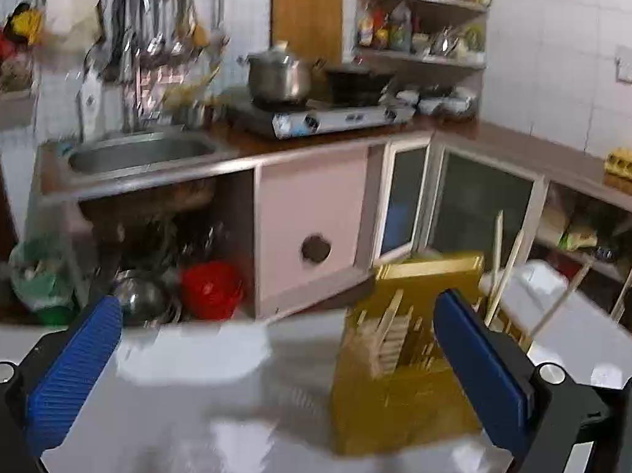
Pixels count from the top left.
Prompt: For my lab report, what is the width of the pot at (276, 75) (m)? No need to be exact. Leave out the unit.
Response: 0.22

